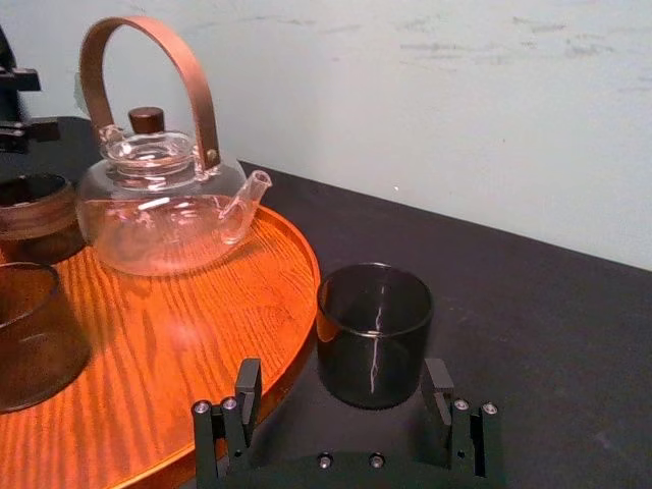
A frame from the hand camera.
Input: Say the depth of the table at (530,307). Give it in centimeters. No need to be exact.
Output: 31 centimeters
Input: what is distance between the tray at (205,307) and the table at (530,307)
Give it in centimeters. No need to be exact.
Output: 25 centimeters
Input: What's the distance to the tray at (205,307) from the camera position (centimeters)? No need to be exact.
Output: 31 centimeters
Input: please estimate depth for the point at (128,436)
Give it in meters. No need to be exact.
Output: 0.22 meters
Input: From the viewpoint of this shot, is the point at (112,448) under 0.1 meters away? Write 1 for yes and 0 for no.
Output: 0
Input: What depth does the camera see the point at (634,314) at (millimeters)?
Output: 304 millimeters
